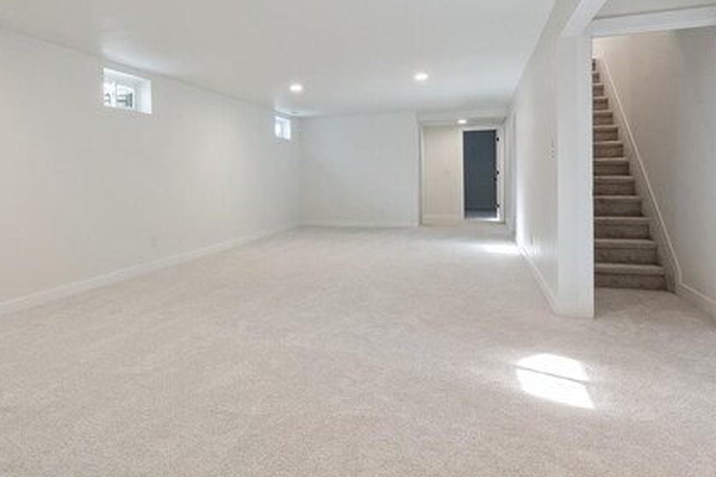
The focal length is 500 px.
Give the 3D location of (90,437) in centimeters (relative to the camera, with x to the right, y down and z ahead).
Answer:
(-109, 81, 196)

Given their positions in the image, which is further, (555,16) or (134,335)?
(555,16)

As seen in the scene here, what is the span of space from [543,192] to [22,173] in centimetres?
456

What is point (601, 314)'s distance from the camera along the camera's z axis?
404 cm

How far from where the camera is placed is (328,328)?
352 centimetres

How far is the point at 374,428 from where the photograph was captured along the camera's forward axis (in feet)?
7.11

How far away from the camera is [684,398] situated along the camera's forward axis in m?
2.62

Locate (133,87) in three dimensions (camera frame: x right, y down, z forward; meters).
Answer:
(-2.62, -1.75, 5.34)

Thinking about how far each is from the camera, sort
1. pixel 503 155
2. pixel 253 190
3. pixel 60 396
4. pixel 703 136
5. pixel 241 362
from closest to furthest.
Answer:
pixel 60 396 → pixel 241 362 → pixel 703 136 → pixel 253 190 → pixel 503 155

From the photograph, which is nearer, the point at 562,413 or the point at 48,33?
the point at 562,413

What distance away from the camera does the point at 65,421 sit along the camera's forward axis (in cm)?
207

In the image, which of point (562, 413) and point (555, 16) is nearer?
point (562, 413)

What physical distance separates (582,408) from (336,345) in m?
1.34

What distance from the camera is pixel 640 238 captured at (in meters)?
5.36

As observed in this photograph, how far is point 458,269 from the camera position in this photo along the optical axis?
18.8 feet

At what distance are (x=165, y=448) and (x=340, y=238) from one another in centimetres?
646

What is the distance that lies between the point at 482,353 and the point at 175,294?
8.88ft

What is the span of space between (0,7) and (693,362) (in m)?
4.91

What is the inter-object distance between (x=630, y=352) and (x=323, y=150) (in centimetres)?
770

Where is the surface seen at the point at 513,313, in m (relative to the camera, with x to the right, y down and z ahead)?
(1.13, 0.54, 4.02)

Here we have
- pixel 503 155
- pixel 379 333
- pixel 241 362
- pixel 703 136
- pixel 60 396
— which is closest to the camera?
pixel 60 396

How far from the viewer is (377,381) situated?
2659mm

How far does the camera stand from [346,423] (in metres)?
2.20
